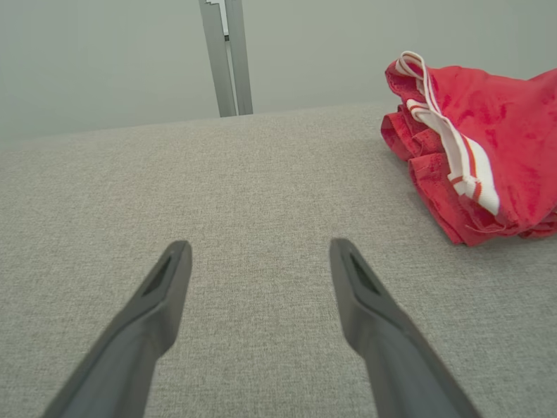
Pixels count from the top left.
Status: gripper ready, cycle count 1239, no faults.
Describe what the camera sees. A bunched-up red cloth item with a white strip lies on a grey, textured surface at the upper right. Two dark gripper fingers reach in from the bottom, with nothing between them. Behind the surface is a plain pale backdrop with a grey vertical post.
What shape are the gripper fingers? They are long and narrow, with rounded tips.
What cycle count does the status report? The reported cycle count is 1239.
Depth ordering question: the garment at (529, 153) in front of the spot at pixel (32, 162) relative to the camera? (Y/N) Y
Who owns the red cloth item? I can't tell from the photo who owns it.
